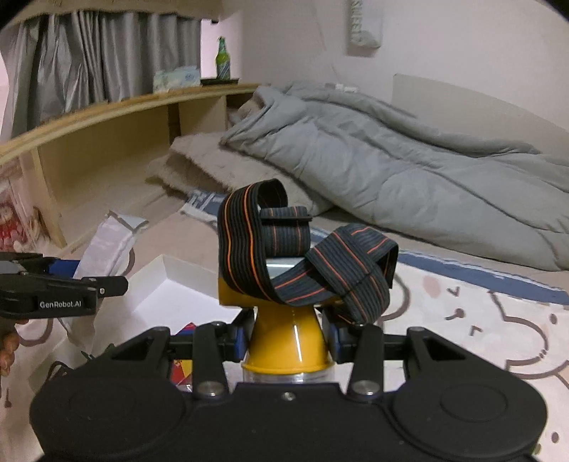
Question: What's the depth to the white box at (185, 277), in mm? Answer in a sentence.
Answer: The distance between the lens and the white box at (185, 277) is 413 millimetres.

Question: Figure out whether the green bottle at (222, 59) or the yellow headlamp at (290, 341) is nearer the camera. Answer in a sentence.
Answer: Comparing how far the yellow headlamp at (290, 341) and the green bottle at (222, 59) are from the camera, the nearer is the yellow headlamp.

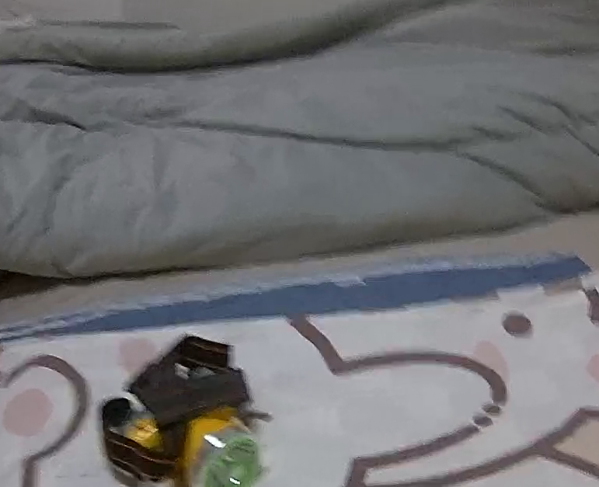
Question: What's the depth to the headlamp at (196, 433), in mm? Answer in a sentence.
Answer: The distance between the lens and the headlamp at (196, 433) is 326 millimetres.

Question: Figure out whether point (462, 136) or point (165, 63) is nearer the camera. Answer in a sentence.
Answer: Comparing how far point (165, 63) and point (462, 136) are from the camera, the nearer is point (462, 136).

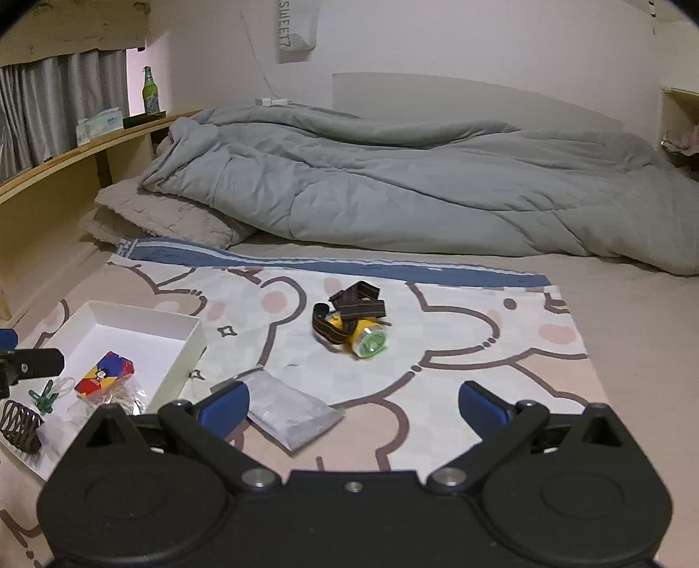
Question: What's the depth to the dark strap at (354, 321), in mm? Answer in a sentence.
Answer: The distance between the lens and the dark strap at (354, 321) is 437 millimetres.

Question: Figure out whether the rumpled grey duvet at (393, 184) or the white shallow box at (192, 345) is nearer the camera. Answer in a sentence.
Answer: Comparing how far the white shallow box at (192, 345) and the rumpled grey duvet at (393, 184) are from the camera, the nearer is the white shallow box.

